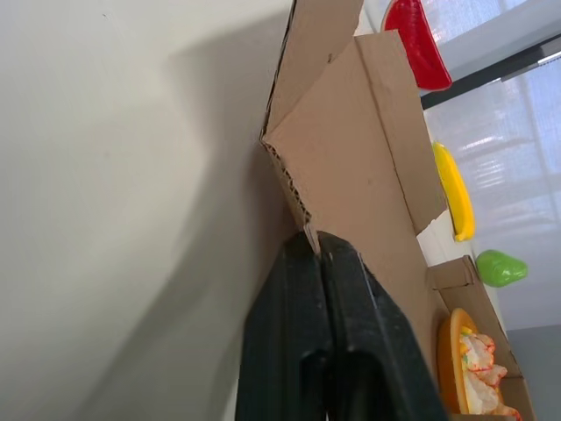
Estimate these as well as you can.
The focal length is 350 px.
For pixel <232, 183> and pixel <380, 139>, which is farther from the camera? Pixel <380, 139>
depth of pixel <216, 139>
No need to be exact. 108 mm
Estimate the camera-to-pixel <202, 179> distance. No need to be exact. 99 mm
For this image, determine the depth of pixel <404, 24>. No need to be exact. 439 mm
